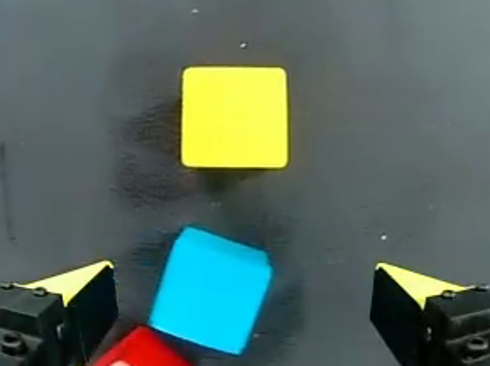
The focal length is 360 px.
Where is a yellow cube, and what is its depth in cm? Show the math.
Location: (232, 105)
Edge pixels: (183, 118), (286, 118)
Apparent span = 286 - 183 = 103 px
Physical span ≈ 3.0 cm
Distance = focal length × physical span / apparent span = 360 × 3.0 / 103 = 10.5 cm
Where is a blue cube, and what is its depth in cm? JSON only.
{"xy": [217, 279], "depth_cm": 9.9}
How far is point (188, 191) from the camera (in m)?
0.13
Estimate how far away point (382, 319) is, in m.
0.09
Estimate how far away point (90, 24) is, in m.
0.14
